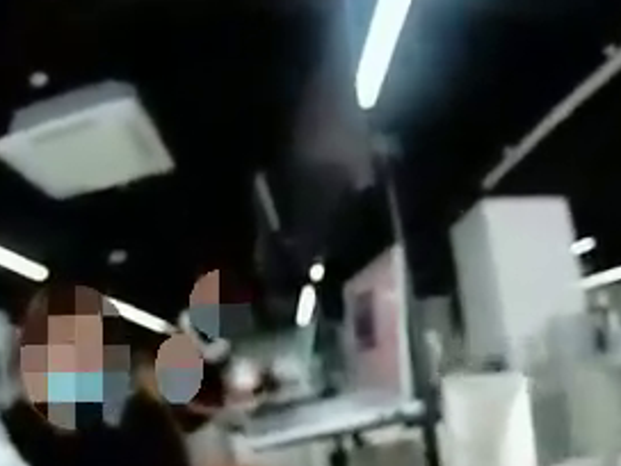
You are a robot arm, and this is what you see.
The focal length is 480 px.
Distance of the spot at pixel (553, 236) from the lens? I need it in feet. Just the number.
12.9
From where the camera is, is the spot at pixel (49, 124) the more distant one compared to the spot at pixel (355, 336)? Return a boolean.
True
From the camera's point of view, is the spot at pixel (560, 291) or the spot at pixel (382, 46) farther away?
spot at pixel (560, 291)
